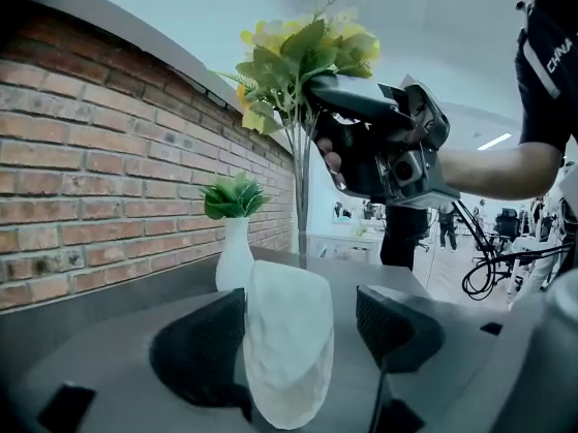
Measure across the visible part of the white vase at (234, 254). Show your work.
Actual size ≈ 7.6 cm
Edge pixels: (221, 252), (253, 257)
Size in the image = √((253 − 221)² + (257 − 252)²) = 32 px
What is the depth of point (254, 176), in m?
0.88
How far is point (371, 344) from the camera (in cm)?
6.9
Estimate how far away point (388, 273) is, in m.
0.55
